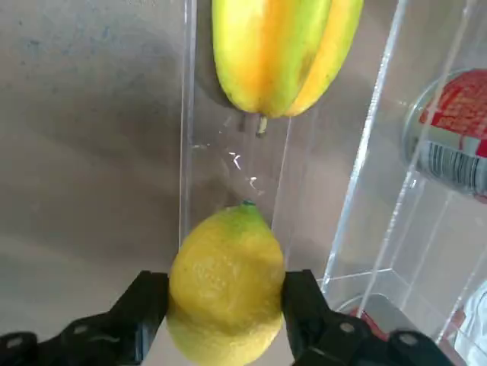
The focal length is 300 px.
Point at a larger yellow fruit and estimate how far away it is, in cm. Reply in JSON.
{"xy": [281, 49], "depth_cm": 12.2}
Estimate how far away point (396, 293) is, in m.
0.333
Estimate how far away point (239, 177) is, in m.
0.210
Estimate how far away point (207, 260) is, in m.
0.120
